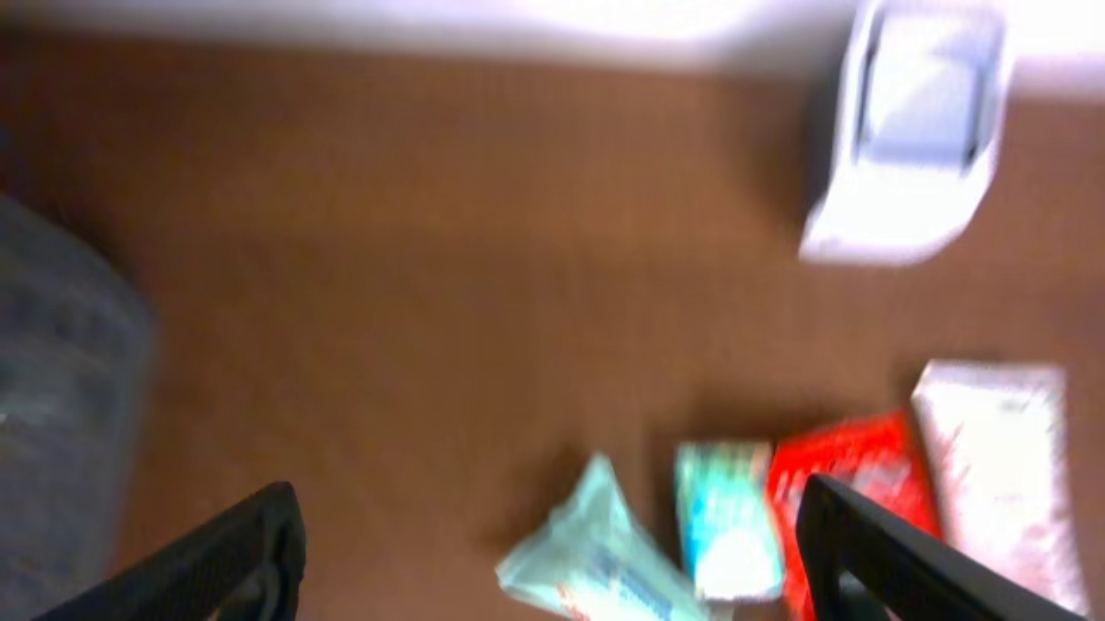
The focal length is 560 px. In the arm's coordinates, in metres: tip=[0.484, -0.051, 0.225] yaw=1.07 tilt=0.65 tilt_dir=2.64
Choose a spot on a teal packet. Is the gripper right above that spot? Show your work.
Teal packet: pixel (722, 509)
Where the gripper would land: (550, 445)
Gap right in the image ≈ 0.094 m
Gap up in the image ≈ -0.032 m
Image right, in the arm's axes = (cos(yaw), sin(yaw)) = (cos(1.07), sin(1.07)) = (0.480, 0.877)
Image up, in the arm's axes = (-sin(yaw), cos(yaw)) = (-0.877, 0.480)
Move = gap right * image right + gap up * image up = 0.094 * (0.480, 0.877) + (-0.032) * (-0.877, 0.480) = (0.073, 0.067) m
Goal = tip + move = (0.484, -0.051) + (0.073, 0.067) = (0.557, 0.016) m
Length of the move = sqrt(0.073^2 + 0.067^2) = 0.099 m
Lined up (within 0.02 m)? 0.099 >= 0.02, so no
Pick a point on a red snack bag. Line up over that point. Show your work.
Red snack bag: pixel (860, 451)
Where the gripper would land: (550, 445)
Gap right in the image ≈ 0.176 m
Gap up in the image ≈ -0.001 m
Image right, in the arm's axes = (cos(yaw), sin(yaw)) = (cos(1.07), sin(1.07)) = (0.480, 0.877)
Image up, in the arm's axes = (-sin(yaw), cos(yaw)) = (-0.877, 0.480)
Move = gap right * image right + gap up * image up = 0.176 * (0.480, 0.877) + (-0.001) * (-0.877, 0.480) = (0.085, 0.154) m
Goal = tip + move = (0.484, -0.051) + (0.085, 0.154) = (0.569, 0.103) m
Length of the move = sqrt(0.085^2 + 0.154^2) = 0.176 m
Already lined up (within 0.02 m)? 0.176 >= 0.02, so no
